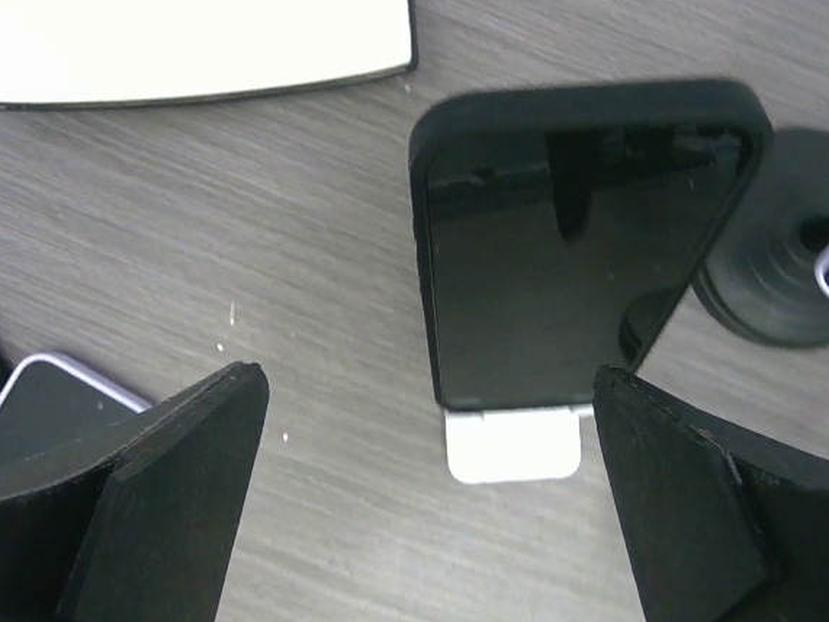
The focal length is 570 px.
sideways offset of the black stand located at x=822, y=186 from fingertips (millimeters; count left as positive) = -190
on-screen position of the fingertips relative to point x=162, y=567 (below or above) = above
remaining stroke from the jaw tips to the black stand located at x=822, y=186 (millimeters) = 139
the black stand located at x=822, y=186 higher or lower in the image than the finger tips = higher
